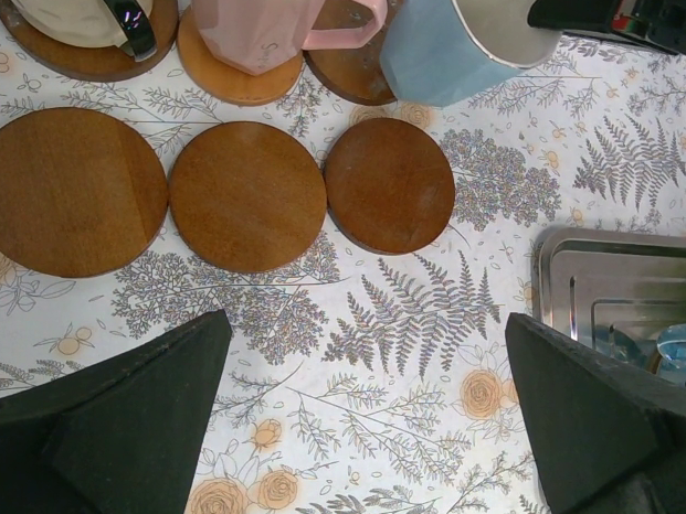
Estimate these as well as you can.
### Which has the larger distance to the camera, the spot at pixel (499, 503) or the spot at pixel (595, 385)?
The spot at pixel (499, 503).

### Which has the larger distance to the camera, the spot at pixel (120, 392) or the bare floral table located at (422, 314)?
The bare floral table located at (422, 314).

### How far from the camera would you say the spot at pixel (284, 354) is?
34.3 centimeters.

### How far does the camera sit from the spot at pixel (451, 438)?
37.0 centimeters.

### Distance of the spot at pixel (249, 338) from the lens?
33.8 centimeters.

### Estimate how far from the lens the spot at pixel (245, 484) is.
32.4 centimeters.

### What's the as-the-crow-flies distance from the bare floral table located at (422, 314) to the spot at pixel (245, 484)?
17.8 centimeters.

